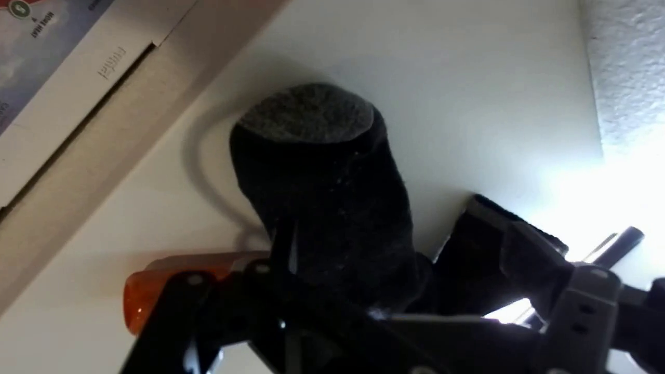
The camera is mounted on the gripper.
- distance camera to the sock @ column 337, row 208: 7.3 inches
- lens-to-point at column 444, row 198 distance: 11.3 inches
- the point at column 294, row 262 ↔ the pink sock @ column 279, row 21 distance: pink sock not visible
